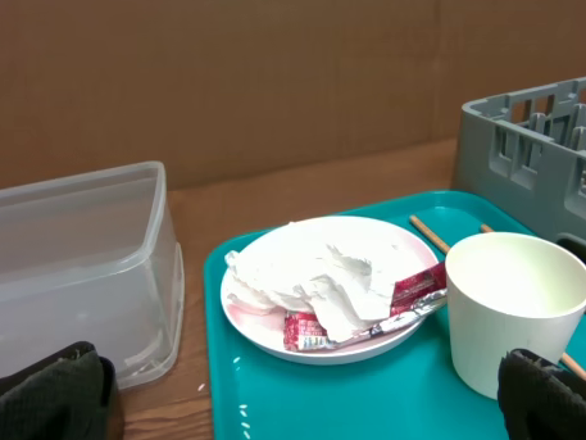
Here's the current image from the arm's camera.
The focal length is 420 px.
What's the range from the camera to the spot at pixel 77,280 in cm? 25.7
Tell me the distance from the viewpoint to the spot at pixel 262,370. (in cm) 30.5
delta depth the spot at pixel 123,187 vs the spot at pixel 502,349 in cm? 18.9
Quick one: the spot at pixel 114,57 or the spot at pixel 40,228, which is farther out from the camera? spot at pixel 114,57
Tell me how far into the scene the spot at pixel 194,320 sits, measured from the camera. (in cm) 36.6
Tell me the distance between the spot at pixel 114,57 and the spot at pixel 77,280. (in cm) 37.2
